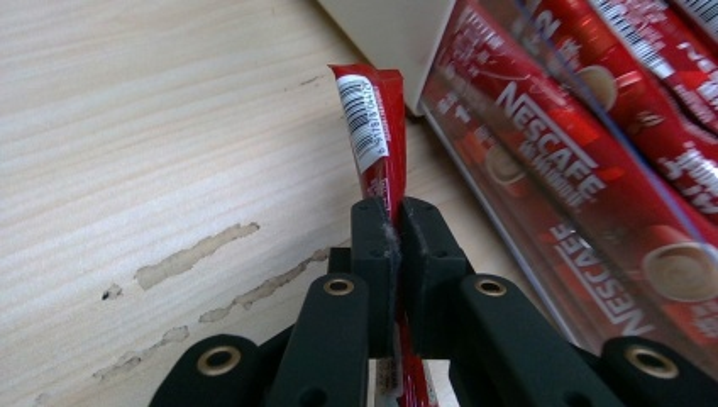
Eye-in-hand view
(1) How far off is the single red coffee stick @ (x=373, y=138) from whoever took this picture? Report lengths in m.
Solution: About 0.105 meters from the camera.
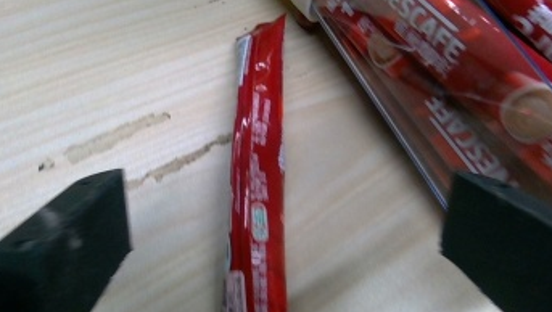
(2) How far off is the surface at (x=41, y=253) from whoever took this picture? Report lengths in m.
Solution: About 0.056 meters from the camera.
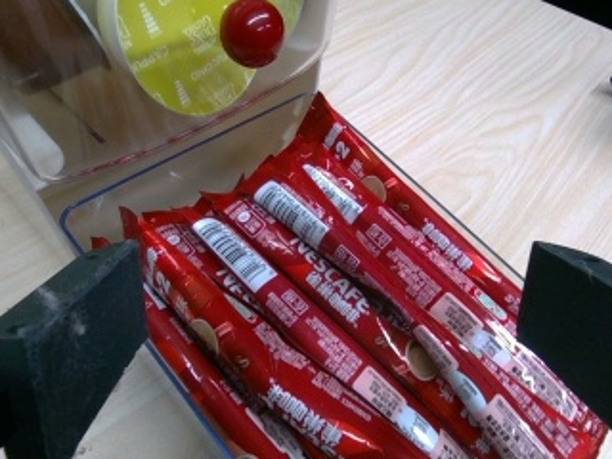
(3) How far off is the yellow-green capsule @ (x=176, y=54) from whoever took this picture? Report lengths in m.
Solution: About 0.118 meters from the camera.
